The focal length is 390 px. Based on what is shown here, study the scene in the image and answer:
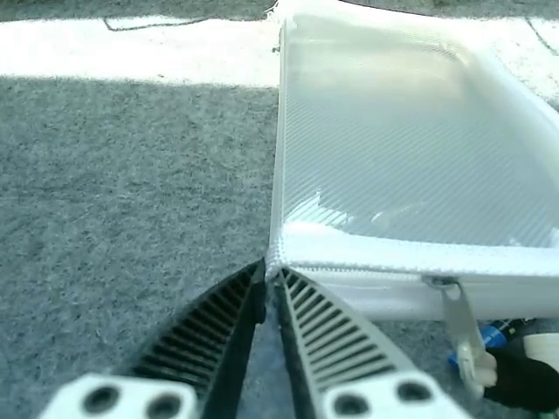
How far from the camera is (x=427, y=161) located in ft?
0.71

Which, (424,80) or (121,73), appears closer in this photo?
(424,80)

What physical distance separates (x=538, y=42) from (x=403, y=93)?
0.358 feet

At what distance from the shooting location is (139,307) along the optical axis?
197 millimetres

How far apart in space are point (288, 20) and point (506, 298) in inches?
8.85

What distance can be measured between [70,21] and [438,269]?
318mm

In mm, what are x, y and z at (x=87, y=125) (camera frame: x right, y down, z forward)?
(-123, -54, 253)

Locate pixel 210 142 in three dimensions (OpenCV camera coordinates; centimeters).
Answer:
(-4.3, -4.1, 24.2)

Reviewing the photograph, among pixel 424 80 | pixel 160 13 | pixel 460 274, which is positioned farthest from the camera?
pixel 160 13

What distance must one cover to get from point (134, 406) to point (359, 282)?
82mm

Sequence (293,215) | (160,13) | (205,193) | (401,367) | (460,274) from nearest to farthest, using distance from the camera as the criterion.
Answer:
(401,367) → (460,274) → (293,215) → (205,193) → (160,13)

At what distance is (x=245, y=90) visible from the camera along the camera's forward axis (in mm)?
260

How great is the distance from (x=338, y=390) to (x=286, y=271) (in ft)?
0.18

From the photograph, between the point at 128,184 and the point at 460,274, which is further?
the point at 128,184

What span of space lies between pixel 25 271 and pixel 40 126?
100 mm

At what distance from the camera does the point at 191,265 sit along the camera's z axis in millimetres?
206

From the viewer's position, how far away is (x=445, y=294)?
0.13 m

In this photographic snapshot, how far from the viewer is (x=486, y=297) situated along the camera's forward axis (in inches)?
5.27

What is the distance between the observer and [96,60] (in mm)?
281

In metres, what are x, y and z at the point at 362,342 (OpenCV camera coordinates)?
(0.019, 0.030, 0.089)

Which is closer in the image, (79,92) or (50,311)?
(50,311)

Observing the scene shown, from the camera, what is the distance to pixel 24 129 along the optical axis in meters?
0.26

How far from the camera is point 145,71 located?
10.75 inches
